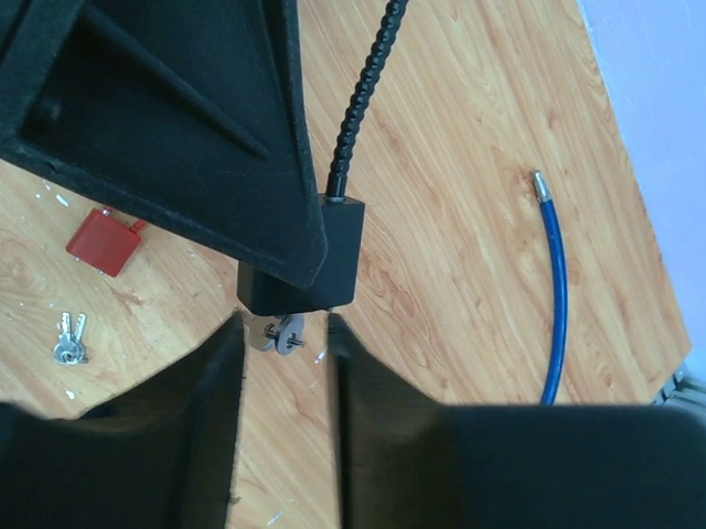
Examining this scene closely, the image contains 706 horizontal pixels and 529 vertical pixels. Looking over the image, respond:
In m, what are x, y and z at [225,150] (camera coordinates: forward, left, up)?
(0.095, 0.026, 0.023)

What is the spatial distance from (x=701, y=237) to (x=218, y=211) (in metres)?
0.623

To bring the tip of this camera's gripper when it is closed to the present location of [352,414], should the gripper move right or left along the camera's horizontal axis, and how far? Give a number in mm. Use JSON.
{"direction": "right", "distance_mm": 20}

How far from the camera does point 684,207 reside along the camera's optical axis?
55.5cm

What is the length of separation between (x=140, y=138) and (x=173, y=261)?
9.75 inches

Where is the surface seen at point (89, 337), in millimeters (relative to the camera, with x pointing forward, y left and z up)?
(293, 171, -48)

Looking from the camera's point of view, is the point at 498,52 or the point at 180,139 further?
the point at 498,52

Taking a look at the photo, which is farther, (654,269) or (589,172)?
(654,269)

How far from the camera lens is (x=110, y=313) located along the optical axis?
0.298 metres

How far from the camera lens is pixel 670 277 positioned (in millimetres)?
627

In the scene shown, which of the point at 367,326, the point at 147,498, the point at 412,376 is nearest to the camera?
the point at 147,498

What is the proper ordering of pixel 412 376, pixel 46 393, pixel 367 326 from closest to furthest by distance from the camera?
1. pixel 46 393
2. pixel 367 326
3. pixel 412 376

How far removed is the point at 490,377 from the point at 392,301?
0.149 meters

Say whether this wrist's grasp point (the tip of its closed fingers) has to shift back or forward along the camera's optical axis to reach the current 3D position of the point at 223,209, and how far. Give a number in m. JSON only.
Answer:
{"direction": "back", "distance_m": 0.048}

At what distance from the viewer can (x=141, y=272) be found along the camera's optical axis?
0.305 metres

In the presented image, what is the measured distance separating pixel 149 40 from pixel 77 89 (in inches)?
0.59

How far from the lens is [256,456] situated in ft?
1.198

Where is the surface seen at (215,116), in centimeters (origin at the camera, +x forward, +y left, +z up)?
(8.8, 2.6, 2.8)

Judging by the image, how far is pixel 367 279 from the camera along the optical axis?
399 millimetres

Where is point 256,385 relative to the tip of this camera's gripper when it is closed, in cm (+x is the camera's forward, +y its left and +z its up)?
(21.0, 5.4, -7.4)

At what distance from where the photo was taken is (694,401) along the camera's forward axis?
69.9 cm

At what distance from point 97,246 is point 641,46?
515mm

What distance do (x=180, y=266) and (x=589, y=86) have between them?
0.450 m

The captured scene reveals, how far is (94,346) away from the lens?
0.295 meters

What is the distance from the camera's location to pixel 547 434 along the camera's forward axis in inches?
1.36

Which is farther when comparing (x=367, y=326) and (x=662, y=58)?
(x=662, y=58)

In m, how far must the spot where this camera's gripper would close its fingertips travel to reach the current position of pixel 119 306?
0.204
